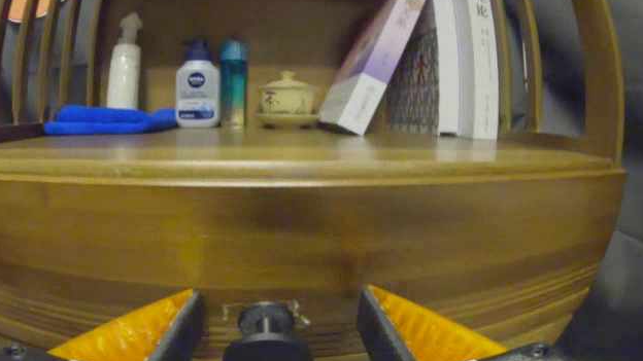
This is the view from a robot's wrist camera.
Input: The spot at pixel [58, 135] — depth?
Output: Around 276 millimetres.
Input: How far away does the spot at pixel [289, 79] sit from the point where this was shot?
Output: Around 418 millimetres.
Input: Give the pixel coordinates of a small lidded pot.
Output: [286, 94]
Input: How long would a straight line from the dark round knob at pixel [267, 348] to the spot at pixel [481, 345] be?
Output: Around 78 millimetres.
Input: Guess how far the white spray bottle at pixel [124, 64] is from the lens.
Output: Around 371 millimetres.
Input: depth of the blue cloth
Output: Around 296 millimetres.
